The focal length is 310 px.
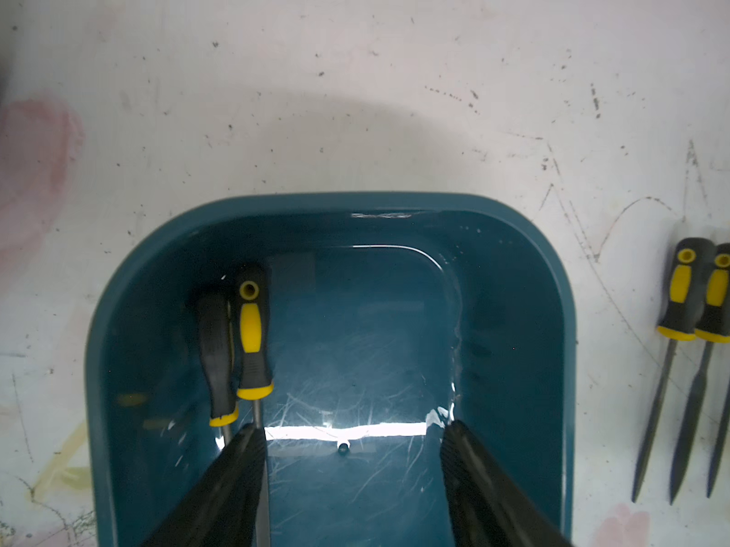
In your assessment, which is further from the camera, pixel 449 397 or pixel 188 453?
pixel 449 397

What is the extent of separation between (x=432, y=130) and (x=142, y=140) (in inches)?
5.75

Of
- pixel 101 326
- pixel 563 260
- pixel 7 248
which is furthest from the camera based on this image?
pixel 563 260

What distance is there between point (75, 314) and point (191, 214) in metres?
0.107

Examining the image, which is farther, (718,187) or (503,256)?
(718,187)

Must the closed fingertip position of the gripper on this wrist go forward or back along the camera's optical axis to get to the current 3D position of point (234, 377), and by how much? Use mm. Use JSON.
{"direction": "forward", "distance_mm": 51}

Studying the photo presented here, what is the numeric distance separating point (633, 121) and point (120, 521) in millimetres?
312

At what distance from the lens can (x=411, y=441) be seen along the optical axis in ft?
0.597

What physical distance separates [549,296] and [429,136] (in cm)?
9.9

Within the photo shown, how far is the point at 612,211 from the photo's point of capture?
202 mm

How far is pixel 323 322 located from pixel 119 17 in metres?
0.163

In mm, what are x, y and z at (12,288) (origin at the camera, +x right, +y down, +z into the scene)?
(-161, 6, 133)

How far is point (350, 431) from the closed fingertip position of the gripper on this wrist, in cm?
8.4

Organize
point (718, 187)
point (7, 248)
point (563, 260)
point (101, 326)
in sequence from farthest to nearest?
point (718, 187)
point (563, 260)
point (7, 248)
point (101, 326)

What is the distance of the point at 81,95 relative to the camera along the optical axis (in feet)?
0.433

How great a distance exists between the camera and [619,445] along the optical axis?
0.726ft

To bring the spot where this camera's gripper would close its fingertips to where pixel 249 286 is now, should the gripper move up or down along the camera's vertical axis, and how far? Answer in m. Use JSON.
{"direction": "up", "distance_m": 0.043}

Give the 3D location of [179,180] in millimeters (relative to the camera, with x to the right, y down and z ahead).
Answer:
(-90, -42, 144)

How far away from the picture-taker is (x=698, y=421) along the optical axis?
22.7 cm

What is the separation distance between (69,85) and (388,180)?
15.3 centimetres

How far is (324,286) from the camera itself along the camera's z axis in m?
0.161

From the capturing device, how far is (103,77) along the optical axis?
0.133 m

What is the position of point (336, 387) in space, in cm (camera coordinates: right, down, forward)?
(-1.6, 5.8, 16.9)

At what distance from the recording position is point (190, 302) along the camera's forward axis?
0.137m

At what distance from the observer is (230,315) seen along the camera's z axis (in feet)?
0.462

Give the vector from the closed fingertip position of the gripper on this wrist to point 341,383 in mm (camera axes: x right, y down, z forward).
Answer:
(-10, 8, 73)

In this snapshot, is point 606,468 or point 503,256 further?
point 606,468
